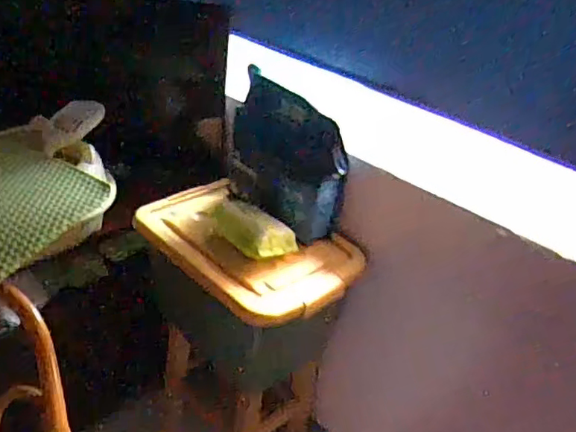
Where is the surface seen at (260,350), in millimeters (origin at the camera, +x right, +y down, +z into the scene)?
(-73, 355, 1504)

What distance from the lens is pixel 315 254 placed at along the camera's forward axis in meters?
1.17

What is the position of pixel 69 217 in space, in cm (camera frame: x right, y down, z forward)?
(-38.9, 0.2, 99.7)

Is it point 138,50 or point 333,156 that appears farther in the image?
point 138,50

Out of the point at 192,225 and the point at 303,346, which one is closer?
the point at 192,225

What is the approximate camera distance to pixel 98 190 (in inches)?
41.75

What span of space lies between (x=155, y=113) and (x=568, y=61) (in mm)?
876

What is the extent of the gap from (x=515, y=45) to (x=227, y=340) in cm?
99.8

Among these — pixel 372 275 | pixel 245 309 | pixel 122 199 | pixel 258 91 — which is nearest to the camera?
pixel 245 309

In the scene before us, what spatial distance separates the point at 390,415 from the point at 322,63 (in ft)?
2.70

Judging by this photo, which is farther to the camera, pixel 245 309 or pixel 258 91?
pixel 258 91

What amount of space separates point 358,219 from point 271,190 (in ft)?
0.70

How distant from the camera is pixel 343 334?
1.38m

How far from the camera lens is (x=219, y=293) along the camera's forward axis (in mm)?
1067

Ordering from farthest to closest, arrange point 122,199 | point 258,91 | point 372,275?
1. point 122,199
2. point 372,275
3. point 258,91

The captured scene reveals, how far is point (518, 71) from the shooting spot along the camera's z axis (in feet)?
3.10

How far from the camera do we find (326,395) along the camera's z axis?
1428mm

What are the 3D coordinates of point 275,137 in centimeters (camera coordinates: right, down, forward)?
(-2.6, -15.7, 114.2)

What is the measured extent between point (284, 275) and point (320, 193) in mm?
182

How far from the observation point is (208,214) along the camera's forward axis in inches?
47.06

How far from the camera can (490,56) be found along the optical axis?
986mm

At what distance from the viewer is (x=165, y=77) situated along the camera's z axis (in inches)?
52.07

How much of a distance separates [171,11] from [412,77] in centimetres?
55.0
